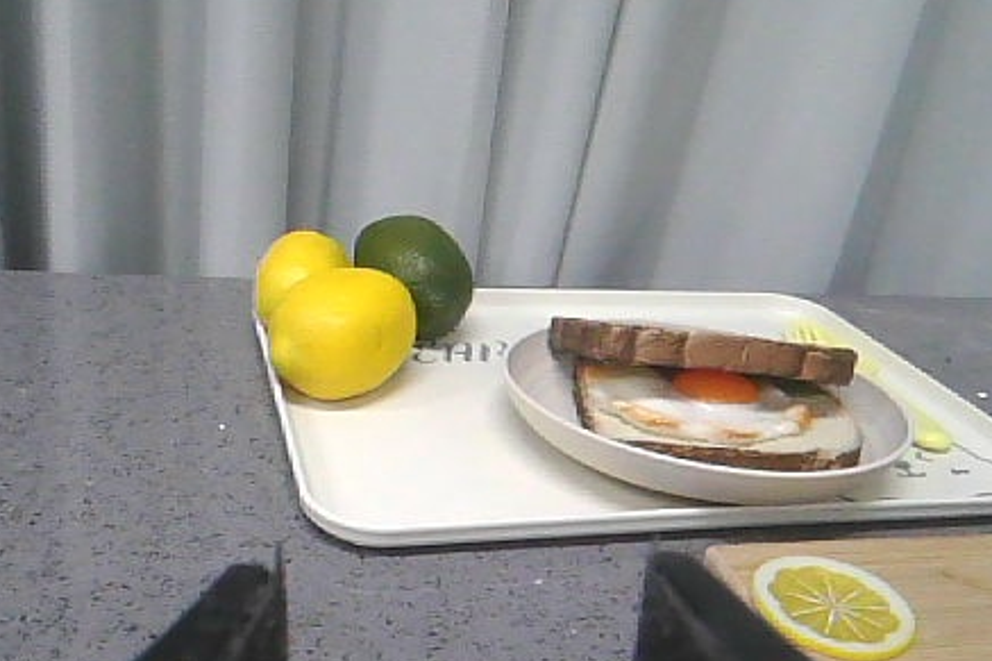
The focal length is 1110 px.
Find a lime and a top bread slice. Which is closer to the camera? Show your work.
Lime: at (423, 264), depth ≈ 60.8 cm
Top bread slice: at (698, 348), depth ≈ 51.8 cm
Compare the depths: 51.8 < 60.8
Closer: top bread slice
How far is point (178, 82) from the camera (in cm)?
68.3
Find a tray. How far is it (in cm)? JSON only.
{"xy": [407, 469], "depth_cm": 50.6}
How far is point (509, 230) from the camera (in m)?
0.758
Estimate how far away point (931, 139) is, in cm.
82.3
